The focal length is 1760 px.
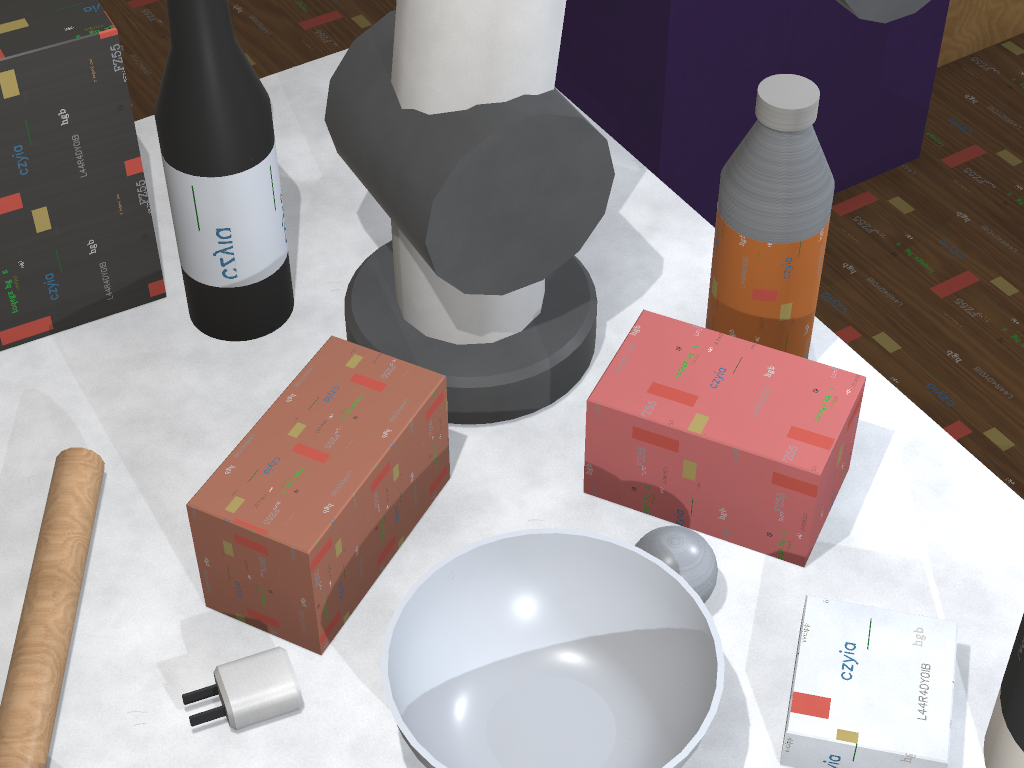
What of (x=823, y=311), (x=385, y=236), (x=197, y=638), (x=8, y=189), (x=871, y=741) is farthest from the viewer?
(x=823, y=311)

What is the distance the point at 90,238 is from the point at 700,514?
0.365 meters

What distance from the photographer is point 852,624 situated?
0.810 m

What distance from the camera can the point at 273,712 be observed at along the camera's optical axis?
2.614 ft

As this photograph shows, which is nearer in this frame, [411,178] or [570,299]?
[411,178]

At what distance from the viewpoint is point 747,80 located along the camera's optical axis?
208.5 centimetres

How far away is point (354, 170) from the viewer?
91.0 cm

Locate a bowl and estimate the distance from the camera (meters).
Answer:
[552,657], 0.822 meters

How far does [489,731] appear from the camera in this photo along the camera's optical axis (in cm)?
79.5

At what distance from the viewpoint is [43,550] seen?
84.6 centimetres

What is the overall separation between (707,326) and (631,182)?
0.169m

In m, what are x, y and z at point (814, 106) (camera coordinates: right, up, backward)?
(0.146, 0.134, -0.848)

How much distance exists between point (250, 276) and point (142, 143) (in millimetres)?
211

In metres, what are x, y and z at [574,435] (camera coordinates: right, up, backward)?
(0.033, -0.027, -0.934)

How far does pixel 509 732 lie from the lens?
2.606 feet

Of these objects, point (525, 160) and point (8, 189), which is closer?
point (525, 160)

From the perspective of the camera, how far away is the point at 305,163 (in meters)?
1.106

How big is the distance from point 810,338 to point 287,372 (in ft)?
0.938
